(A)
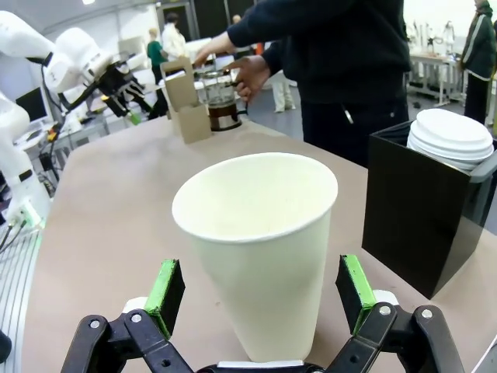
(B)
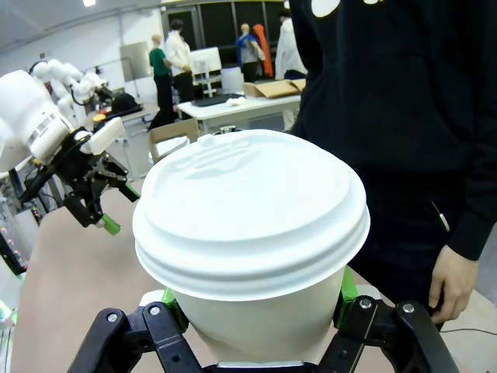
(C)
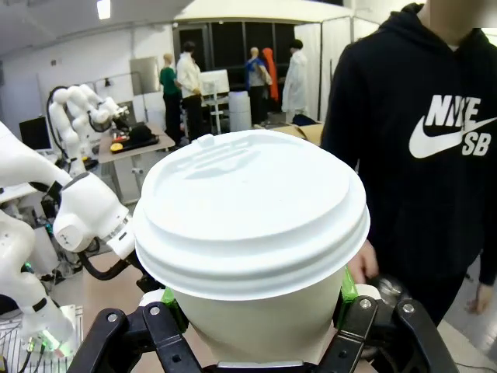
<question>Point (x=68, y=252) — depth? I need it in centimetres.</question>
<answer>209.3</answer>
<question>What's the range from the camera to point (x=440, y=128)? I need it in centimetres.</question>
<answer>38.5</answer>
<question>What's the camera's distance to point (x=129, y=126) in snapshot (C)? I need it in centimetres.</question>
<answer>207.0</answer>
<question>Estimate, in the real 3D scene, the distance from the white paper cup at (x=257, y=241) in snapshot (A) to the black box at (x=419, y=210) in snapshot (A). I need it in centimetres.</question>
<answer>17.9</answer>
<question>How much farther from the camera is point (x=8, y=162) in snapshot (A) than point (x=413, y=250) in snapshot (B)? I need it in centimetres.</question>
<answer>26.6</answer>
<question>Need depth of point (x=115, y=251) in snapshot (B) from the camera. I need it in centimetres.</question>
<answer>53.8</answer>
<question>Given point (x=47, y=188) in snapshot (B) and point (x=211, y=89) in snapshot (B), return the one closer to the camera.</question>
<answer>point (x=47, y=188) in snapshot (B)</answer>
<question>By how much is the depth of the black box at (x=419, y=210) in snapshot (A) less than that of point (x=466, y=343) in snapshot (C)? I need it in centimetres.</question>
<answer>98.4</answer>
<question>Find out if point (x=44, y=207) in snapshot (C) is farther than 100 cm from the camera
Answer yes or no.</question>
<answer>Yes.</answer>
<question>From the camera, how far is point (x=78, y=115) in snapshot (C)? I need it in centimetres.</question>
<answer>235.4</answer>
